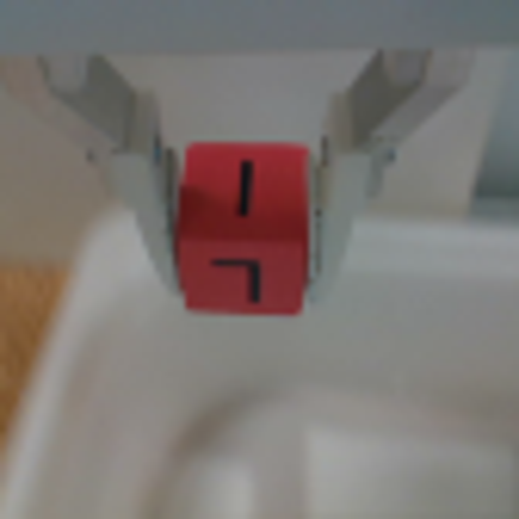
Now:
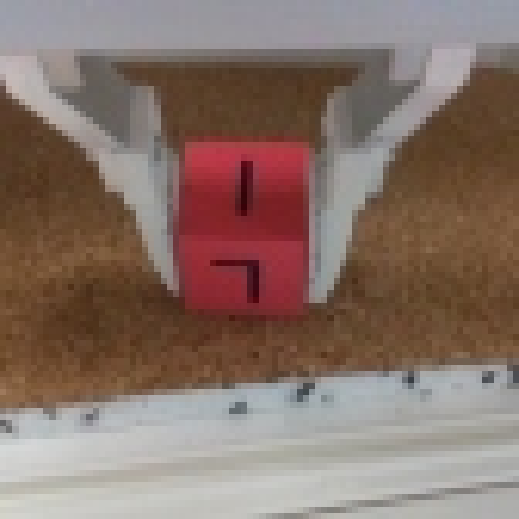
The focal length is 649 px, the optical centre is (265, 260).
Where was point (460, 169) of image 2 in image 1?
out of view
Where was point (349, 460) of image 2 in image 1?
out of view
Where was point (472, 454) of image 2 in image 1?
out of view
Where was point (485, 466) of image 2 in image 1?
out of view
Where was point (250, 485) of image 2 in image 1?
out of view
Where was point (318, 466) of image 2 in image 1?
out of view
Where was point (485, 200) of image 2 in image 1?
out of view
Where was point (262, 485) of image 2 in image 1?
out of view
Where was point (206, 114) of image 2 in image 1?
out of view
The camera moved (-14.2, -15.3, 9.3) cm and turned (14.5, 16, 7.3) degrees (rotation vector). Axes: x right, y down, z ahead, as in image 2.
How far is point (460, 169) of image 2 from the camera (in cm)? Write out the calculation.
Match in image 1: out of view, so can't triangulate
Depth by eye ~ 29.2 cm
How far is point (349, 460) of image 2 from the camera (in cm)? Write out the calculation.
Match in image 1: out of view, so can't triangulate
Depth by eye ~ 16.2 cm
